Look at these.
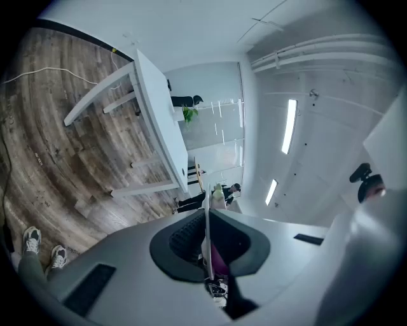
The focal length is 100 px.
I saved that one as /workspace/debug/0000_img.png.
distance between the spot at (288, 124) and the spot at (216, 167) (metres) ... 2.4
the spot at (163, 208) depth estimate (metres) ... 1.7
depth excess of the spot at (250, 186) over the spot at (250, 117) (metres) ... 1.7
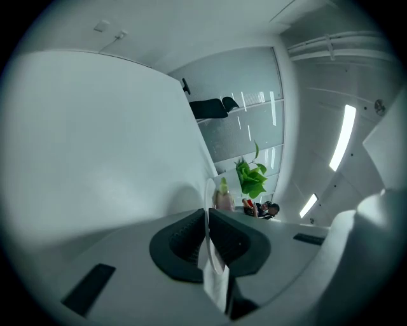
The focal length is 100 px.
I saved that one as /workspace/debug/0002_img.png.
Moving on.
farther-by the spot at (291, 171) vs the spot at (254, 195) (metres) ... 2.2
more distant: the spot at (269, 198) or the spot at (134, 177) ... spot at (269, 198)
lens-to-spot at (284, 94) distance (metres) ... 1.3
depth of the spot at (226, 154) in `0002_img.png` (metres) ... 2.2
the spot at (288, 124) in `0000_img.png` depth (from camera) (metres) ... 1.5
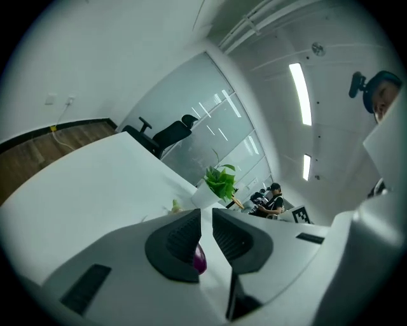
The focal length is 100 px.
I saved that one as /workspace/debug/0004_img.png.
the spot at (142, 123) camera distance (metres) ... 1.5
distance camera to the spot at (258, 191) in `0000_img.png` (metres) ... 3.9
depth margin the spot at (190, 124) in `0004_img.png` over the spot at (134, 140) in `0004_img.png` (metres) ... 0.9
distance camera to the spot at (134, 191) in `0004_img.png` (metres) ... 0.2
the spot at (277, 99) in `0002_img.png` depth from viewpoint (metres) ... 1.4
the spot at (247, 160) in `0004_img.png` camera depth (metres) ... 2.6
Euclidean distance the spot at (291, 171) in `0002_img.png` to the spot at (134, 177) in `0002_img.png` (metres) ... 3.8
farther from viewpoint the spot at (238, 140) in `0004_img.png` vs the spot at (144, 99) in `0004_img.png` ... spot at (238, 140) in `0004_img.png`
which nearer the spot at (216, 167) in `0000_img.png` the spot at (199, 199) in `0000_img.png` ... spot at (199, 199) in `0000_img.png`
